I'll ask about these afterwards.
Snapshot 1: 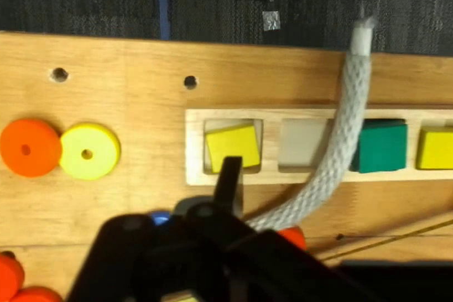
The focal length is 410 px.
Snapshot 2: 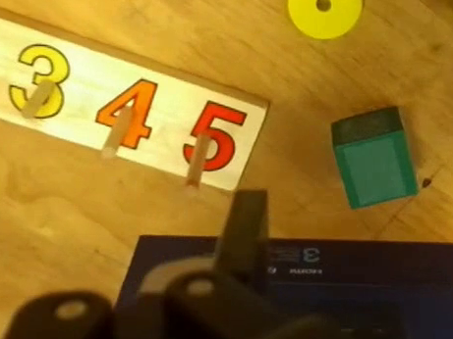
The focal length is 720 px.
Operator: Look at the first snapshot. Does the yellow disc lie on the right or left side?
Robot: Left.
